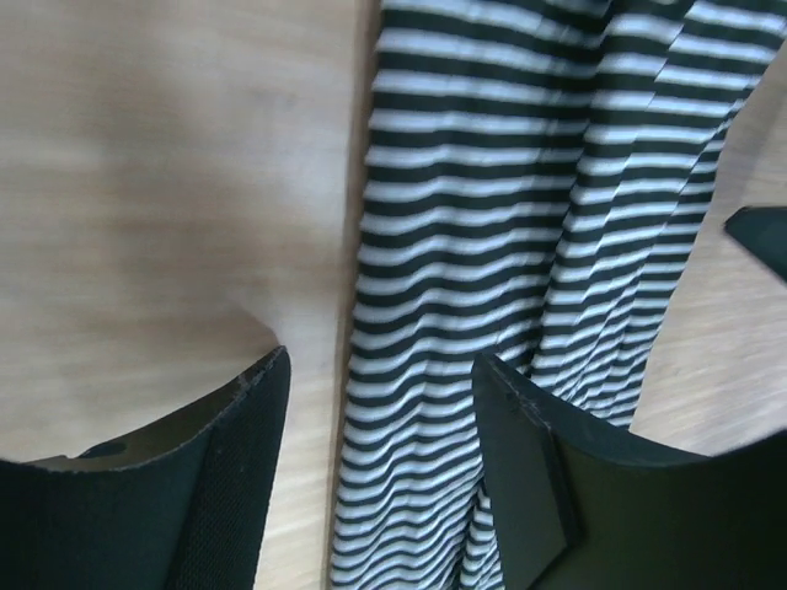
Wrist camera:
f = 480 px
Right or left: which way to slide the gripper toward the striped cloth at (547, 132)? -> right
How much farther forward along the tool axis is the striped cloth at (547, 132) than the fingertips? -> about 6.1 cm
